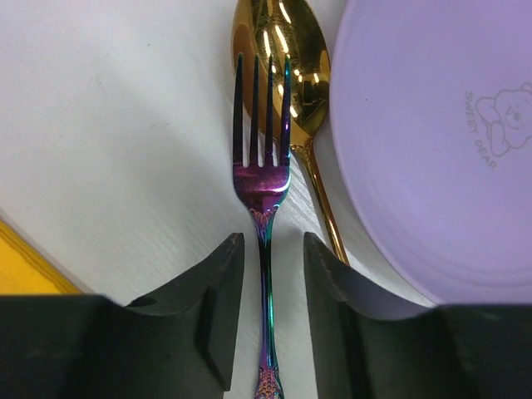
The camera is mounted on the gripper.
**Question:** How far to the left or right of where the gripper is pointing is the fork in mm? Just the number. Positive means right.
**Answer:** -5

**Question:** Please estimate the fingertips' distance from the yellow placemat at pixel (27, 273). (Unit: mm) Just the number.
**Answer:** 105

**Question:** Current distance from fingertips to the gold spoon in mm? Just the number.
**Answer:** 90

